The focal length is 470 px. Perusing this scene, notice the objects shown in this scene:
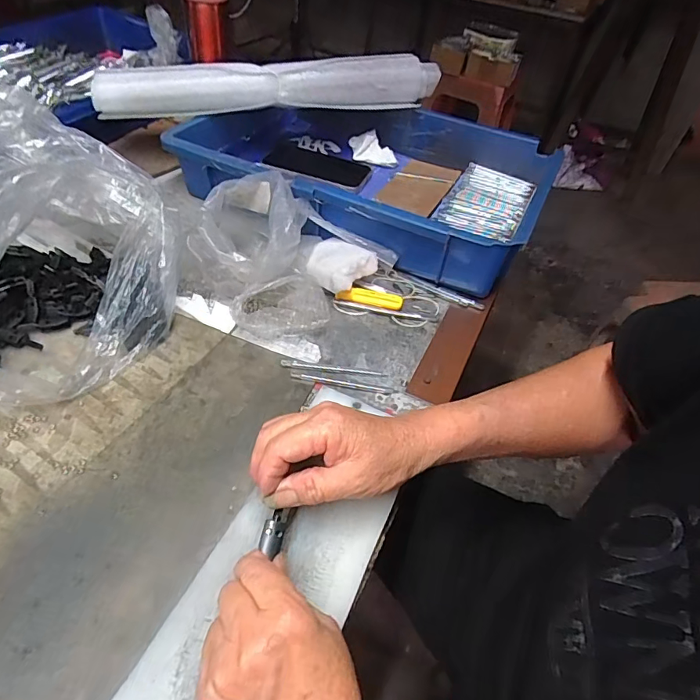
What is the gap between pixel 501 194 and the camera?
2.061ft

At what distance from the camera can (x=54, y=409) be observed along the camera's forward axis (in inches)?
14.53

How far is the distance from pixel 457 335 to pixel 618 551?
259 millimetres

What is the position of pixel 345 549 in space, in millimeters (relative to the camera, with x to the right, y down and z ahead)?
(-3, 132, 309)

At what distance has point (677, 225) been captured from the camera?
68.88 inches

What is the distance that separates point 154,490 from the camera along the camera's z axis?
33.3 cm

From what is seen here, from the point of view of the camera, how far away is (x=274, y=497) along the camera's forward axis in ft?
0.959

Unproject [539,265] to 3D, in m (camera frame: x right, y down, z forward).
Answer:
(0.629, -0.281, 1.549)

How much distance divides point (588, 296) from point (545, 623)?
4.586ft

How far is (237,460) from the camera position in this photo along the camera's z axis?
35.4 centimetres

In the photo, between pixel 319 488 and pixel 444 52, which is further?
pixel 444 52

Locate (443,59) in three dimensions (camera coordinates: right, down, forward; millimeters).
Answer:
(285, -886, 1425)

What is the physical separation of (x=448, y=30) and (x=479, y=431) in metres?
1.865

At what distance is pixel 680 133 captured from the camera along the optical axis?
5.852 feet

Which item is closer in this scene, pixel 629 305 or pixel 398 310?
pixel 398 310

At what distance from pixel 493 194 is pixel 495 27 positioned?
3.893ft

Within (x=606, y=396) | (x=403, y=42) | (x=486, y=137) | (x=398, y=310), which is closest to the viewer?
(x=606, y=396)

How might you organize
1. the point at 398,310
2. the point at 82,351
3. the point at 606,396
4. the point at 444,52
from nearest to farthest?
the point at 606,396
the point at 82,351
the point at 398,310
the point at 444,52

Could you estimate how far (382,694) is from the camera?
80.3cm

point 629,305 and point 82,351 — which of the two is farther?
point 629,305

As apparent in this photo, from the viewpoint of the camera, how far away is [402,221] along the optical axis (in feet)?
1.527

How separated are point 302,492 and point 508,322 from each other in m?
1.213

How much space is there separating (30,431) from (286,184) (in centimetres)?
32.2
